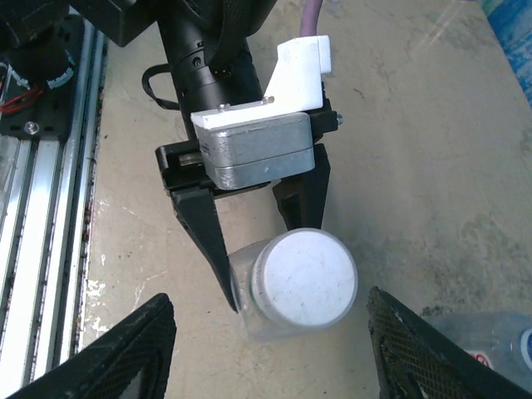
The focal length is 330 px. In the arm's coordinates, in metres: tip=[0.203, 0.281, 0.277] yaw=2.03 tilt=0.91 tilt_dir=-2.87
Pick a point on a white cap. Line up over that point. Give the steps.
White cap: at (303, 278)
Where the gripper would land: (252, 315)
Gap right in the image ≈ 0.017 m
Gap up in the image ≈ 0.013 m
Image right, in the arm's axes = (cos(yaw), sin(yaw)) = (cos(2.03), sin(2.03)) = (-0.443, 0.896)
Image up, in the arm's axes = (-sin(yaw), cos(yaw)) = (-0.896, -0.443)
Move = gap right × image right + gap up × image up = 0.017 × (-0.443, 0.896) + 0.013 × (-0.896, -0.443) = (-0.019, 0.009) m
Goal = tip + move = (0.203, 0.281) + (-0.019, 0.009) = (0.184, 0.290) m
Length of the move = √((-0.019)² + 0.009²) = 0.021 m
Already lined up (within 0.02 m)? 0.021 ≥ 0.02, so no
